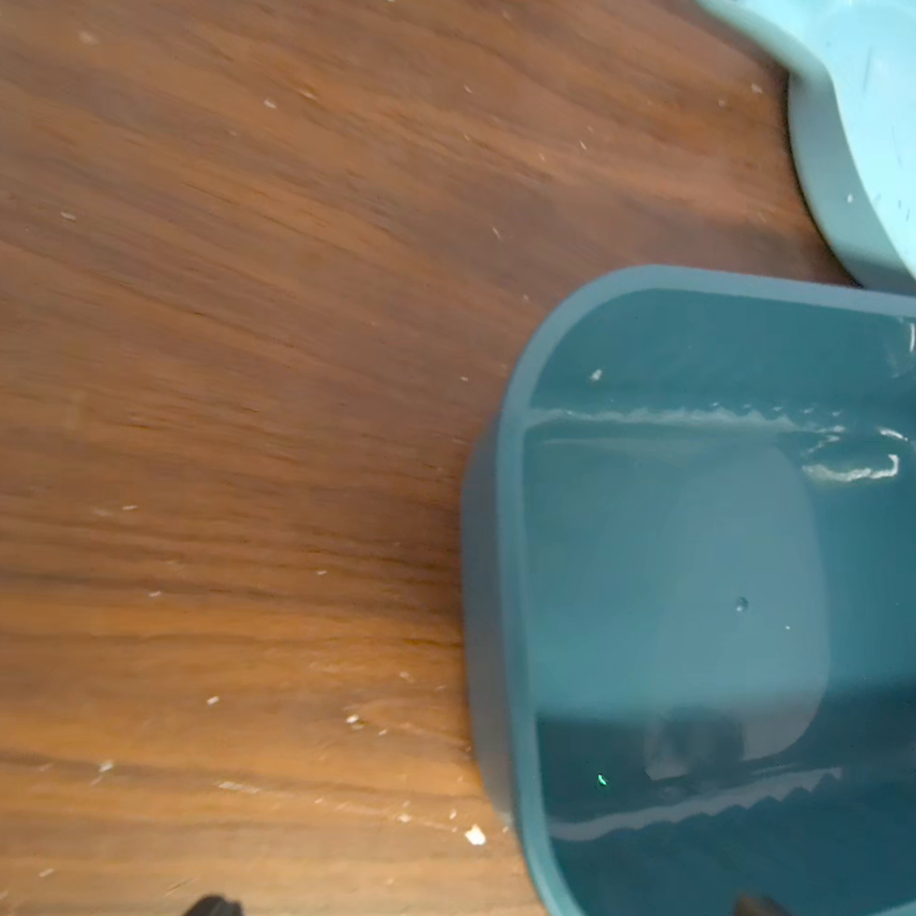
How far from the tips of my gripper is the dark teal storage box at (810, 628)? approx. 203 millimetres
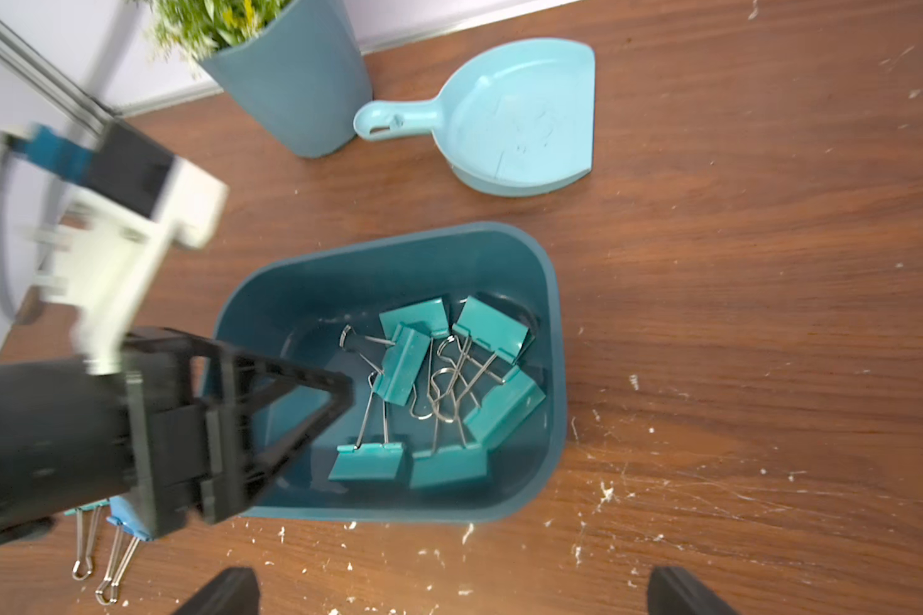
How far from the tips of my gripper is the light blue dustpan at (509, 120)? approx. 374 millimetres
